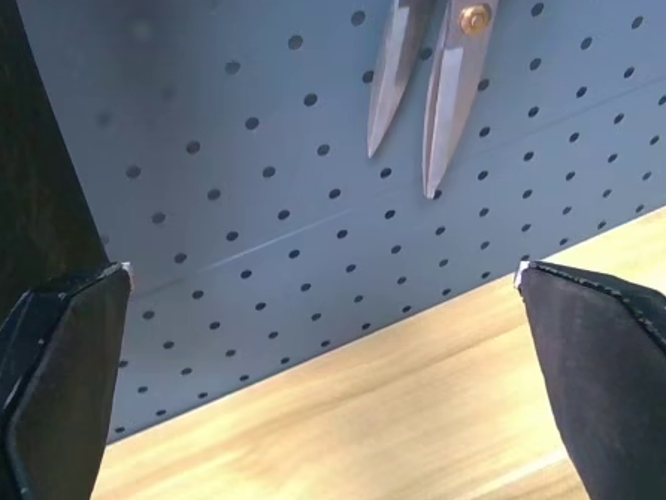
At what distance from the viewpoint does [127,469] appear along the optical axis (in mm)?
310

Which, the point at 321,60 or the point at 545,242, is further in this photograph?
the point at 545,242

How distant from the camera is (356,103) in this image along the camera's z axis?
23.4 centimetres

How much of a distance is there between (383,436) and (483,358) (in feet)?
0.214

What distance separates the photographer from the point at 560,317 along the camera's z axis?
97mm

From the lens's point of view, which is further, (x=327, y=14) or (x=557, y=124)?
(x=557, y=124)

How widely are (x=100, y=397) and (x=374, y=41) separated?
0.572 feet

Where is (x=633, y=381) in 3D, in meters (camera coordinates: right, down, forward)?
(0.038, 0.017, 0.079)

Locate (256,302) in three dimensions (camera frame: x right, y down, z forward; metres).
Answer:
(-0.039, 0.026, 0.294)

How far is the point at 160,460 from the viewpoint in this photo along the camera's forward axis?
0.310m

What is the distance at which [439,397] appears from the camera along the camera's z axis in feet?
0.988

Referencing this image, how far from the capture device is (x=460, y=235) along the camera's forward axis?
30.6 cm

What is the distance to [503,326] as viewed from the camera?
12.63 inches

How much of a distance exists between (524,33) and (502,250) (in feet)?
0.402

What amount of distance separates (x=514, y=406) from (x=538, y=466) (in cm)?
3.0

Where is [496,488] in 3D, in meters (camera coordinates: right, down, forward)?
(0.071, 0.105, 0.267)

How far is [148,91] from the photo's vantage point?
0.202m

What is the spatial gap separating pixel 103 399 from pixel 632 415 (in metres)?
0.072

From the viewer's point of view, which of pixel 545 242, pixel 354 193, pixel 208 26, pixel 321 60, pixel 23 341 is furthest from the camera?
pixel 545 242

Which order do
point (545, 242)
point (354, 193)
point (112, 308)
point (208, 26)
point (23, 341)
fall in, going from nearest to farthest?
point (23, 341), point (112, 308), point (208, 26), point (354, 193), point (545, 242)

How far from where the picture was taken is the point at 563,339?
9.6 cm

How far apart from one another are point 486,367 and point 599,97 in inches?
5.49

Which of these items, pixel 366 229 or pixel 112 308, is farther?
pixel 366 229
